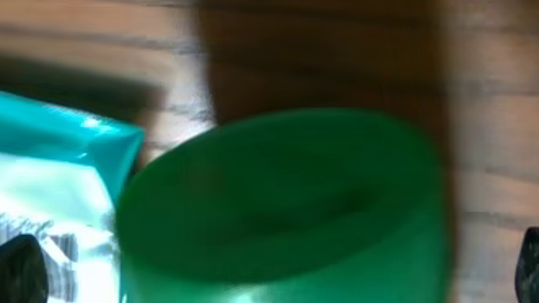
[request] Tell me the distance from the camera to the green lid. A rough figure will do.
[reply] 9cm.
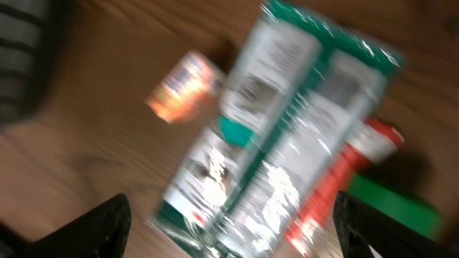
[request] Tell me the distance from the camera to the green lid @ <400, 206>. A rough figure will do.
[reply] 18cm.
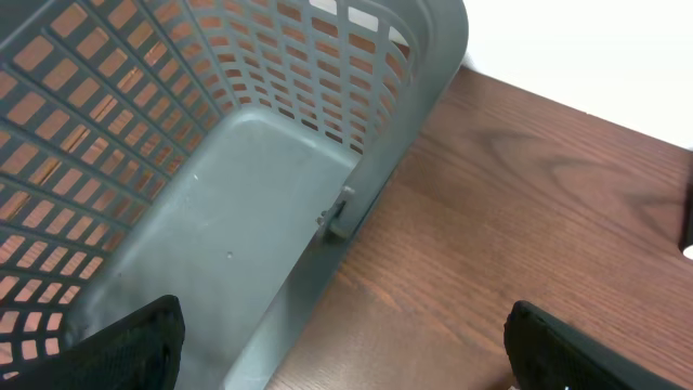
[request] Tell me the distance from the camera to the grey basket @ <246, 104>. A rough figure will do.
[reply] 46cm.
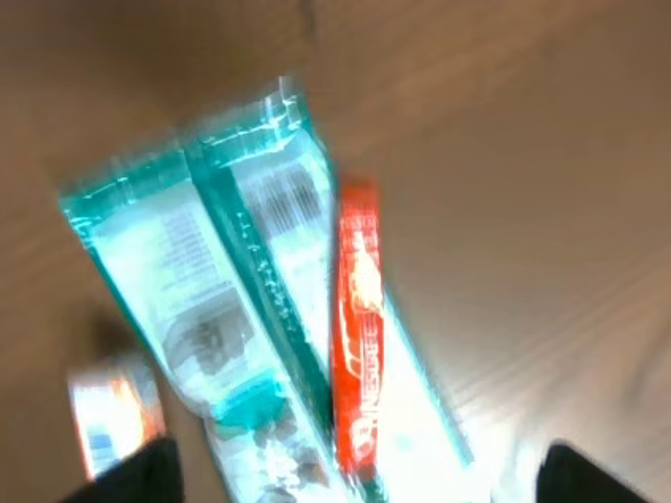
[request] Tell me the distance from the camera to the green packet @ <257, 153>. A rough figure will do.
[reply] 27cm.
